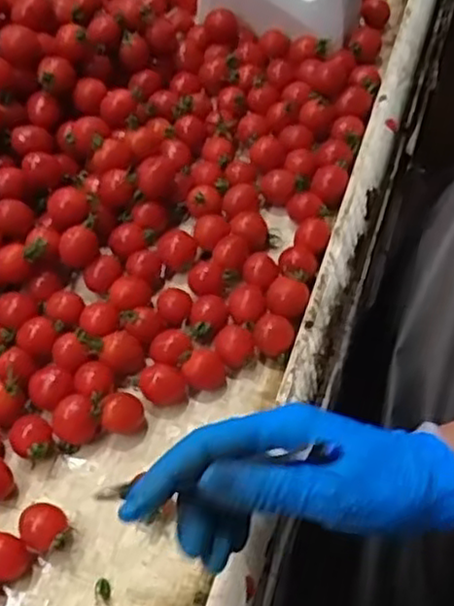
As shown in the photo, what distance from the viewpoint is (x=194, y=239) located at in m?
0.538

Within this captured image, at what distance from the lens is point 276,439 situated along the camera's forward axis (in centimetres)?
32.4

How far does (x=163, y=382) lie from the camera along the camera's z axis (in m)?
0.469

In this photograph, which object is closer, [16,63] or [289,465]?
[289,465]

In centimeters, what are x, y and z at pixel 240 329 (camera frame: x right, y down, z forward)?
(0.9, 1.9, 48.2)

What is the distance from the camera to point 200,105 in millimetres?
618

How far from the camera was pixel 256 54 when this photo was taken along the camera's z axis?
64.8 cm

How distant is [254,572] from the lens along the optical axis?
0.389 metres

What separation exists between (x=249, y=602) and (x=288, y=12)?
0.507m

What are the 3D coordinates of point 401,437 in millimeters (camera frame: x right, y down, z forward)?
(85, 65, 338)

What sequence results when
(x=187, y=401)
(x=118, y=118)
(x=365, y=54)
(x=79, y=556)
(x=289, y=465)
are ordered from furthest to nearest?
(x=365, y=54) → (x=118, y=118) → (x=187, y=401) → (x=79, y=556) → (x=289, y=465)

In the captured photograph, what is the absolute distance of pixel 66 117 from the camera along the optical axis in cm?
61.1

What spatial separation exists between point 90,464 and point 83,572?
71 mm

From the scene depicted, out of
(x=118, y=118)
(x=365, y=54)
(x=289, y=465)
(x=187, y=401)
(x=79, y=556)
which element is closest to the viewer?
(x=289, y=465)

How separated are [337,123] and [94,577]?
1.313 ft

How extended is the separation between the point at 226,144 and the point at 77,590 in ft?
1.173

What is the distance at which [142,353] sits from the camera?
48.6cm

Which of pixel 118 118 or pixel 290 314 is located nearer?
pixel 290 314

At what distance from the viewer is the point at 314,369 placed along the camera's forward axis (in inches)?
18.01

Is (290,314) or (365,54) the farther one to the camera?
(365,54)

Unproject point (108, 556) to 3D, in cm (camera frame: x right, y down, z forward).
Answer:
(-7.2, 15.5, 42.1)

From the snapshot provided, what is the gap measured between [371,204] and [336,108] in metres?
0.109

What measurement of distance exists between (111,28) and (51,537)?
1.408 feet
